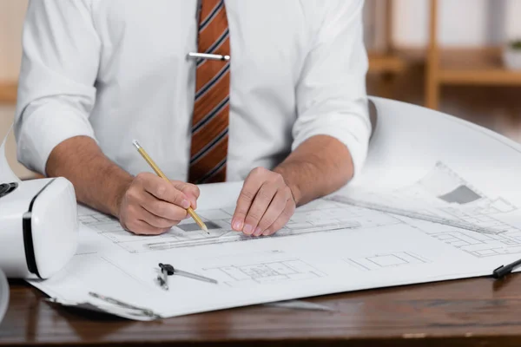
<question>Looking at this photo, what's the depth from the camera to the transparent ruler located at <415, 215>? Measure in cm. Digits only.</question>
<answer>169.6</answer>
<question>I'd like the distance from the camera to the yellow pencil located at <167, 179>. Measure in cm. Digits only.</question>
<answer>164.1</answer>
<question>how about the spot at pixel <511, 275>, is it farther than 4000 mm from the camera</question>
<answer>no</answer>
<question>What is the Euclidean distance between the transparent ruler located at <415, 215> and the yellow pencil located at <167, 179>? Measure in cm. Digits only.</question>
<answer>34.8</answer>
